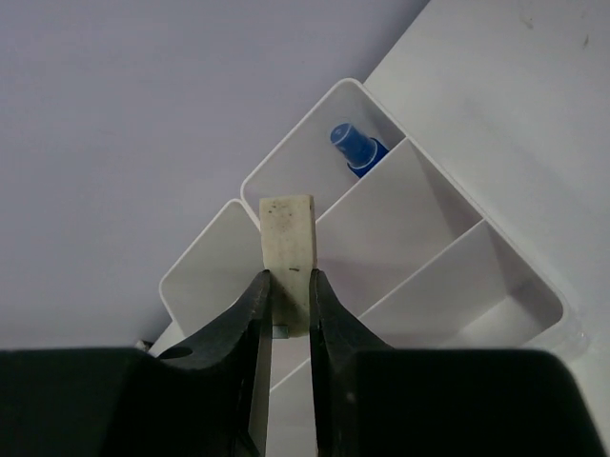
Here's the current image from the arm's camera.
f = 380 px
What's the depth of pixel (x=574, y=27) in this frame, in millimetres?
Around 266 mm.
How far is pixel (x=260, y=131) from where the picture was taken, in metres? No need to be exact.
Looks like 0.43 m.
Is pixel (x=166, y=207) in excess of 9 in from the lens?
Yes.
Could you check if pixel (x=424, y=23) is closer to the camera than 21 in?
Yes.
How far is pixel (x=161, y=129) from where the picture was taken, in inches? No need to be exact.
I'd say 15 in.
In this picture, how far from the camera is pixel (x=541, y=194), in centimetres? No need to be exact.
Looks like 24 cm.
